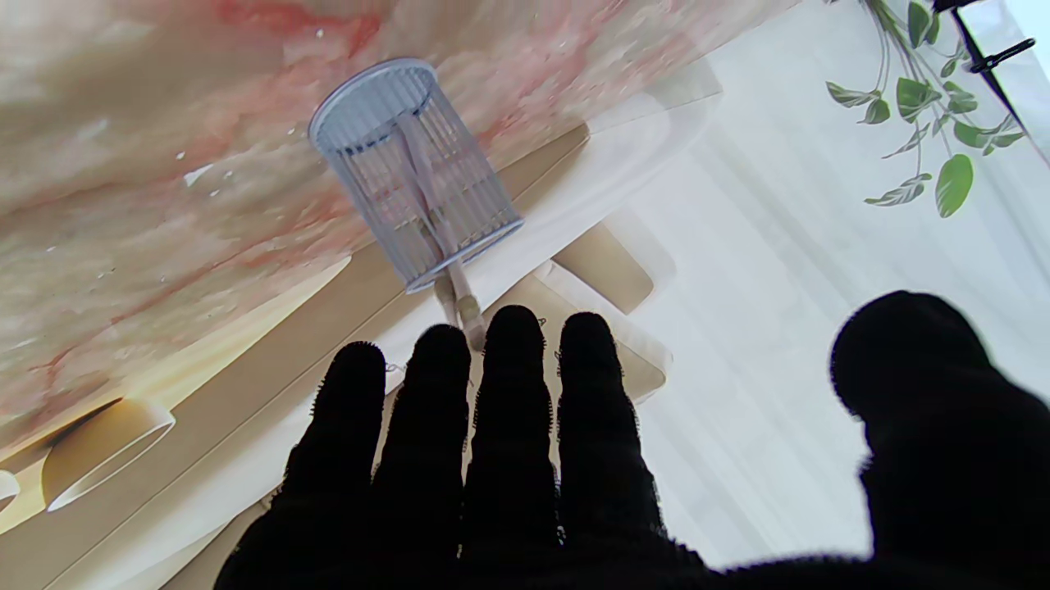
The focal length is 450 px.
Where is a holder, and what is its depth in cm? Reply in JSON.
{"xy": [414, 173], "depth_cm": 25.7}
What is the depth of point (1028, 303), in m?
0.794
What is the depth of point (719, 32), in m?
0.604
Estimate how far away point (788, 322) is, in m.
0.660
